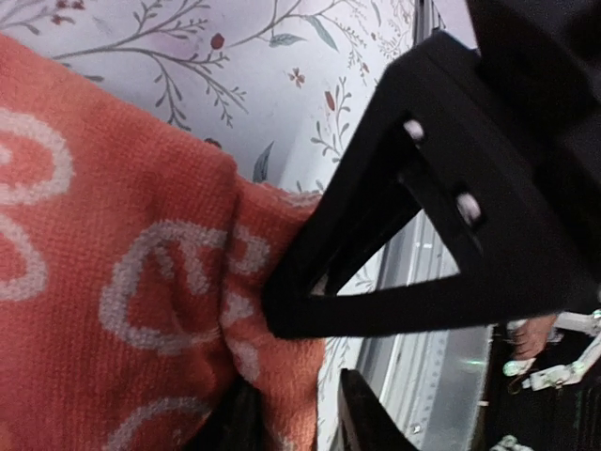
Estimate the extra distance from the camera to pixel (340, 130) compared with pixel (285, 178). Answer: 3.4 centimeters
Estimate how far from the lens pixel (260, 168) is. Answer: 11.8 centimeters
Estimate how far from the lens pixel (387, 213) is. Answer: 9.3 centimeters
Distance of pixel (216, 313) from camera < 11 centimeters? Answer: yes
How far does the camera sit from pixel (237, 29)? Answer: 11.2 centimeters
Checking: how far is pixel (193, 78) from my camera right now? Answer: 9.7 centimeters
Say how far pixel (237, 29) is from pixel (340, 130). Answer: 7.4 centimeters
